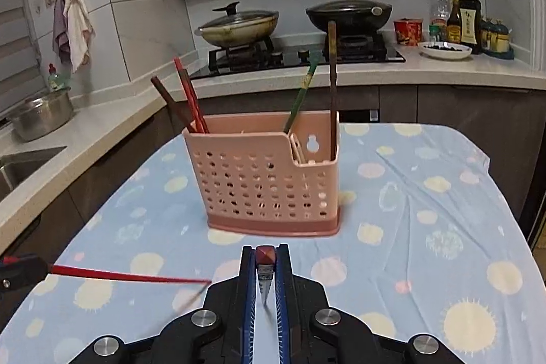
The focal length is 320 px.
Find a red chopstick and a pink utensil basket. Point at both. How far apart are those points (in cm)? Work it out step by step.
Red chopstick: pixel (201, 120), depth ≈ 41.2 cm
Pink utensil basket: pixel (254, 189), depth ≈ 38.4 cm
Difference across the image ≈ 11.6 cm
Depth difference = 41.2 − 38.4 = 2.8 cm
Total distance = √(difference across the image² + depth difference²) = √(11.6² + 2.8²) = 11.9 cm
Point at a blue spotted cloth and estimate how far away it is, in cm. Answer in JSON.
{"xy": [430, 251], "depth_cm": 33.9}
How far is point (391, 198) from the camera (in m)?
0.437
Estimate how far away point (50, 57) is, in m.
1.001
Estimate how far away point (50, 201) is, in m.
0.545
